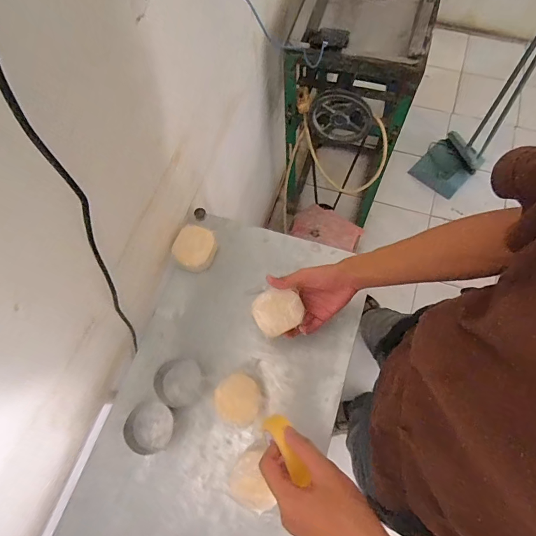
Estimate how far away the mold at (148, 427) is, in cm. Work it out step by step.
Edges: (148, 400), (148, 455)
Physical size ≈ 9.4 cm
Size in pixels = 455 - 400 = 55 px
Focal length ≈ 360 px
Depth = focal length × physical size / size in pixels = 360 × 9.4 / 55 = 61.5 cm
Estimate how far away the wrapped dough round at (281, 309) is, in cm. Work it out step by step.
Edges: (251, 310), (305, 310)
Physical size ≈ 8.8 cm
Size in pixels = 305 - 251 = 54 px
Depth = focal length × physical size / size in pixels = 360 × 8.8 / 54 = 58.7 cm
